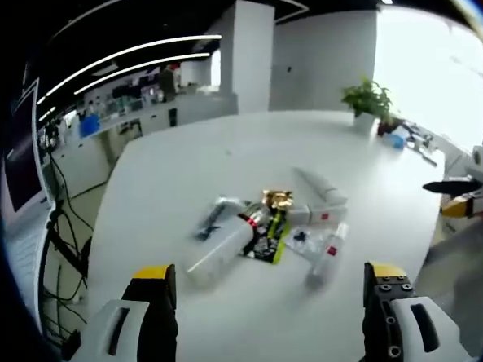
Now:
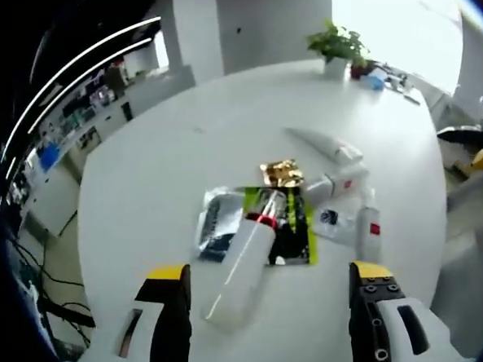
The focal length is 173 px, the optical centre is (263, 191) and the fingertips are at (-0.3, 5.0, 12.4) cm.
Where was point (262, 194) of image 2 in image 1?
[254, 206]
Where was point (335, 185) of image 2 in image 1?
[312, 214]
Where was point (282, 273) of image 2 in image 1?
[250, 263]
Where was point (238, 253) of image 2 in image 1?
[223, 238]
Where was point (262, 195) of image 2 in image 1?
[254, 206]
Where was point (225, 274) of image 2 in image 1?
[210, 248]
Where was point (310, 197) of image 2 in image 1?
[290, 219]
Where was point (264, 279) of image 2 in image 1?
[234, 263]
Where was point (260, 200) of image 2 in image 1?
[251, 209]
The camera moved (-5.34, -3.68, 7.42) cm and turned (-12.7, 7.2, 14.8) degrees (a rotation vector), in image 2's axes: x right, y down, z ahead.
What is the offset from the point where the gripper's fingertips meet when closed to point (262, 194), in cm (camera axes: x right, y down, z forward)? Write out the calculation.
In image 1: (254, 206)
Lens distortion: small
With the camera's turn undone = (254, 206) rotated by (12.7, -7.2, -14.8) degrees = (231, 172)
Shift in x = 231 - 262 = -31 px
Pixels from centre = 231 - 263 = -32 px
Depth = (focal length * move right - pixels from centre * move ahead) / shift = (173 * (-5.34) - (-32) * 7.42) / (-31) = (-923.82 - (-237.44)) / (-31) = -686.38 / (-31) = 22.1 cm
Right of the camera = (x - centre x) * depth / focal length = (262 - 263) * 22.1 / 173 = -0.1 cm
Down from the camera = (y - centre y) * depth / focal length = (194 - 191) * 22.1 / 173 = 0.4 cm
From the fingertips = (right, down, depth) - fingertips = (-0.1, 0.4, 22.1) - (-0.3, 5.0, 12.4) = (0.2, -4.6, 9.7) cm
Between the fingers? no
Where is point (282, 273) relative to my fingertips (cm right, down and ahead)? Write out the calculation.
In image 1: (250, 263)
Lens distortion: small
With the camera's turn undone = (250, 263) rotated by (12.7, -7.2, -14.8) degrees = (243, 226)
Shift in y = 226 - 273 = -47 px
Pixels from centre = 226 - 191 = 35 px
Depth = (focal length * move down - pixels from centre * move ahead) / shift = (173 * (-3.68) - 35 * 7.42) / (-47) = (-636.64 - 259.7) / (-47) = -896.34 / (-47) = 19.1 cm
Right of the camera ~ 2.3 cm
Down from the camera ~ 9.8 cm
From the fingertips = (right, down, depth) - fingertips = (2.3, 9.8, 19.1) - (-0.3, 5.0, 12.4) = (2.6, 4.8, 6.7) cm
Between the fingers? no
